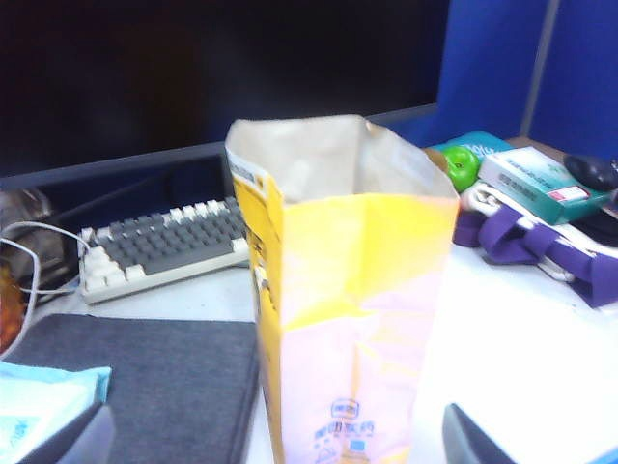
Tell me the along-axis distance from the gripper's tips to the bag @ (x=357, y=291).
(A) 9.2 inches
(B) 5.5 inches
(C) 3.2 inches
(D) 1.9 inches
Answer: (B)
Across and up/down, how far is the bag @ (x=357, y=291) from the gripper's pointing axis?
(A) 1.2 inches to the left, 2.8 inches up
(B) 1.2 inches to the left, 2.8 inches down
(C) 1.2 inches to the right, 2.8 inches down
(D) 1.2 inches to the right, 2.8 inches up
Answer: (C)
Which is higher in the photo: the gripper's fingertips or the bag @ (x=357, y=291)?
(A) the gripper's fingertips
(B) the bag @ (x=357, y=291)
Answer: (B)
